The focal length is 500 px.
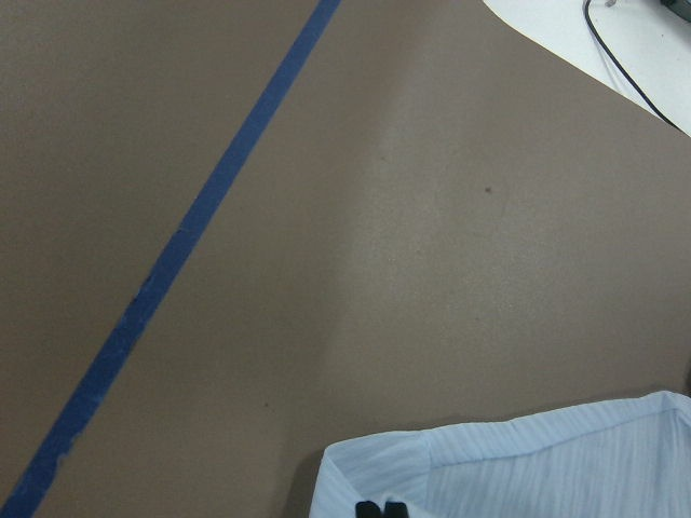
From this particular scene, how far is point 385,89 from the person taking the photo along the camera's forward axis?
268mm

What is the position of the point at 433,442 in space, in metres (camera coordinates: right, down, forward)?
(0.037, 0.078, 0.215)

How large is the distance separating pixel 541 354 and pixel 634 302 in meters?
0.071

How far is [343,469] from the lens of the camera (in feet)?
0.664

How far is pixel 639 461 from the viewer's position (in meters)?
0.243

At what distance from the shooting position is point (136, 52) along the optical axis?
0.232 metres

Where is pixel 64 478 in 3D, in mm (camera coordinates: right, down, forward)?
(-99, 76, 175)

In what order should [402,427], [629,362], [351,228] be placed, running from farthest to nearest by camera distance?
1. [629,362]
2. [351,228]
3. [402,427]

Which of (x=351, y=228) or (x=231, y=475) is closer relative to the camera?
(x=231, y=475)

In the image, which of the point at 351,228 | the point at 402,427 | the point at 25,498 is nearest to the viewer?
the point at 25,498

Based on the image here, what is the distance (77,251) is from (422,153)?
0.168 m

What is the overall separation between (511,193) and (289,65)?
134 mm

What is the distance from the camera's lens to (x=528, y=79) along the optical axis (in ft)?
0.989

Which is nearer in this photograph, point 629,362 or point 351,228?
point 351,228

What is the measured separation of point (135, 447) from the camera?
184 millimetres

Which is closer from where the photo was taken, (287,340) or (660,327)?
(287,340)

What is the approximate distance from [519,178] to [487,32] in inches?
3.82

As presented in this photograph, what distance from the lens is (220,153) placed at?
22.9cm

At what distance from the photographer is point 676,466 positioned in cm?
24.8

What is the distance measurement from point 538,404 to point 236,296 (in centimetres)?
14.9

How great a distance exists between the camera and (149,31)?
0.238 meters

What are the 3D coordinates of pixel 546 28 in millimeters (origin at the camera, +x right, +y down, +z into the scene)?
(193, -224, 481)
